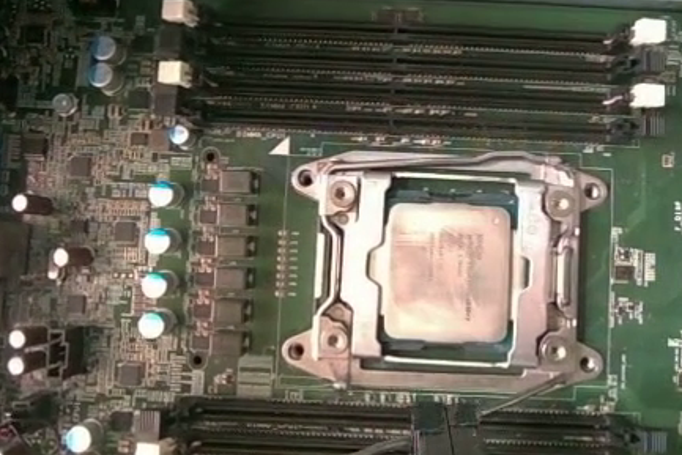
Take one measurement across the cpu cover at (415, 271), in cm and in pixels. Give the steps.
Actual size ≈ 8.2 cm
Edge pixels: (319, 269), (577, 276)
Apparent size = √((577 - 319)² + (276 - 269)²) = 258 px
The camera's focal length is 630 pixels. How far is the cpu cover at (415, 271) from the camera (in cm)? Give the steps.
Distance from the camera = focal length × actual size / apparent size = 630 × 8.2 / 258 = 20.0 cm
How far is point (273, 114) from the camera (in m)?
0.203
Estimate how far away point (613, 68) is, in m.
0.201
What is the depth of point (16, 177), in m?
0.204
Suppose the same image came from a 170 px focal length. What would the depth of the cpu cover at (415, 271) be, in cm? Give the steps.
Distance from the camera = focal length × actual size / apparent size = 170 × 8.2 / 258 = 5.4 cm
